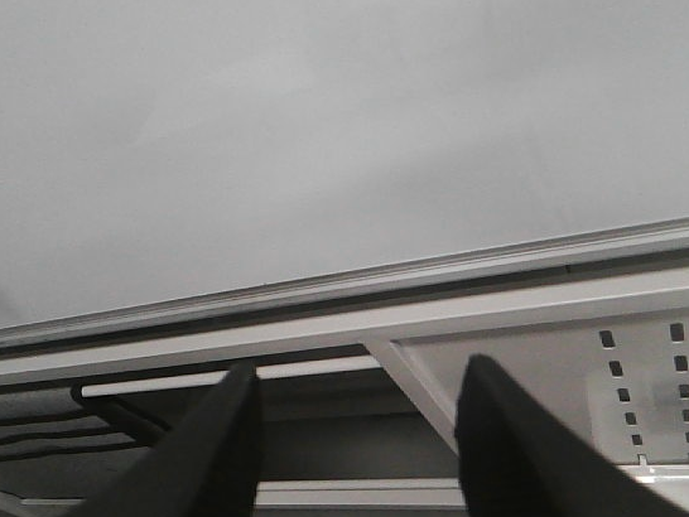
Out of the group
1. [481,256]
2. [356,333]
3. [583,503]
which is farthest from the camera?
[356,333]

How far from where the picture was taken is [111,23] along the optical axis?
245 mm

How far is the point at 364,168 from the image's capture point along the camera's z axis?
291 mm

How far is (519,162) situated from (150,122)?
169mm

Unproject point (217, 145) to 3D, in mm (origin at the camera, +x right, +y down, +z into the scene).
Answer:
(-60, -53, 292)

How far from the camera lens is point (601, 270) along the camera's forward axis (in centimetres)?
34.4

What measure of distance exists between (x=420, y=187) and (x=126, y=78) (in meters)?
0.140

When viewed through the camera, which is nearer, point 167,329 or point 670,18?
point 670,18

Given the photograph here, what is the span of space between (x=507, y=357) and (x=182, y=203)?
0.243 m

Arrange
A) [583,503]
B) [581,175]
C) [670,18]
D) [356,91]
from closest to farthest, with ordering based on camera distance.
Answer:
[583,503]
[670,18]
[356,91]
[581,175]

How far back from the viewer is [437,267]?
0.343m

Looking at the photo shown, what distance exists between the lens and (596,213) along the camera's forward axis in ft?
0.968

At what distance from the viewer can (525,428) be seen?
0.086 meters

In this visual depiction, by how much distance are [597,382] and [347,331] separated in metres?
0.186

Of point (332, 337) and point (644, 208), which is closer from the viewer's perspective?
point (644, 208)

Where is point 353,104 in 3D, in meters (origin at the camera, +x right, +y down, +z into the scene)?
(0.004, -0.066, 0.262)

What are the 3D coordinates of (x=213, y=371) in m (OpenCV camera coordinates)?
(-0.104, 0.089, 0.499)

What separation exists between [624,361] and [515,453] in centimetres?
37.1

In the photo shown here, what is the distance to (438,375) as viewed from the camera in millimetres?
457

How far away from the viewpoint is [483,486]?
10.0 cm

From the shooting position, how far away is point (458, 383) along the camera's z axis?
1.526 ft

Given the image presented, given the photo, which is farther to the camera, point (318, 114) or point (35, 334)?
point (35, 334)

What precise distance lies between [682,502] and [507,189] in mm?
395
